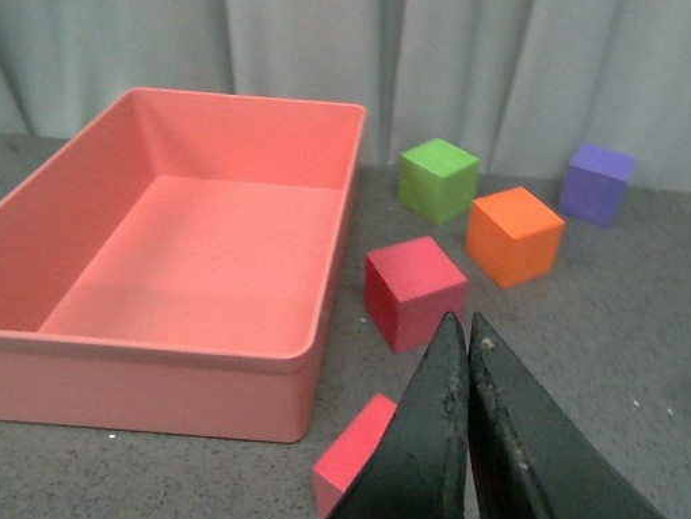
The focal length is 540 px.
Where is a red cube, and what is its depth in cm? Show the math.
Location: (351, 458)
Endpoints: (316, 497), (388, 397)
Size in pixels = √((388 − 316)² + (497 − 397)²) = 123 px
True size ≈ 6.7 cm
Distance = focal length × true size ÷ size in pixels = 540 × 6.7 ÷ 123 = 29.4 cm
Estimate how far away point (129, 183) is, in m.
0.543
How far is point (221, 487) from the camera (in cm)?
33.2
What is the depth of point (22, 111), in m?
0.657
